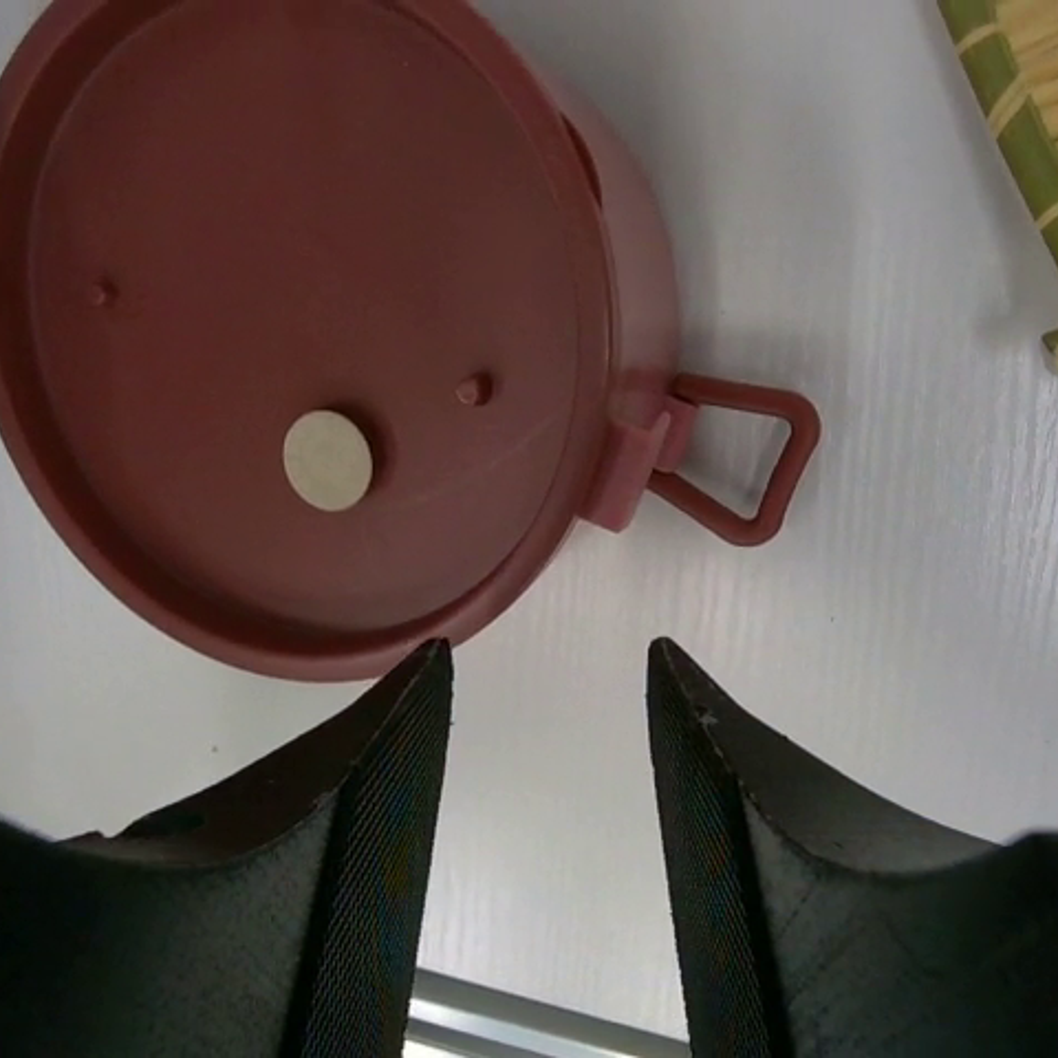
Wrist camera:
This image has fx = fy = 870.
The span of the small pale disc at (329,463) from edge to edge is 21 millimeters.
Out of the lid at (285,236) and the red handle at (702,391), closest to the camera is the lid.
